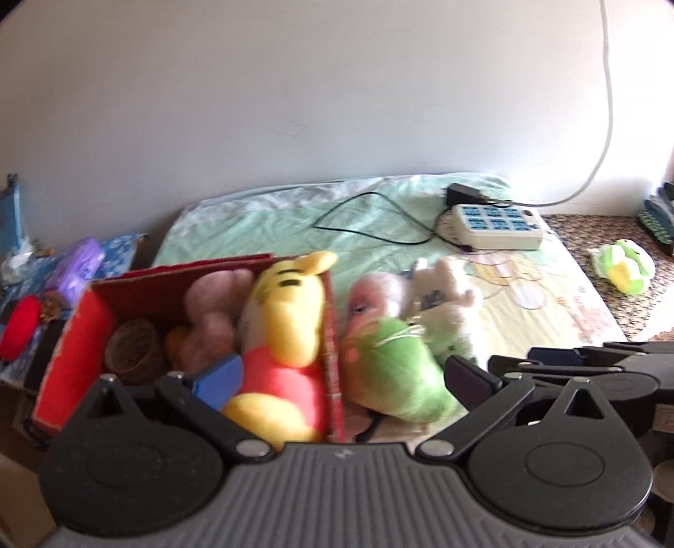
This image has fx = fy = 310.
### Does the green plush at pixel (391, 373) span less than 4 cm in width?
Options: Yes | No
No

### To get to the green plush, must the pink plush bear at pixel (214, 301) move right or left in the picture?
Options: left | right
right

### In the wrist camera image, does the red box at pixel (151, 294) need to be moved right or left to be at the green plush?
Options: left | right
right

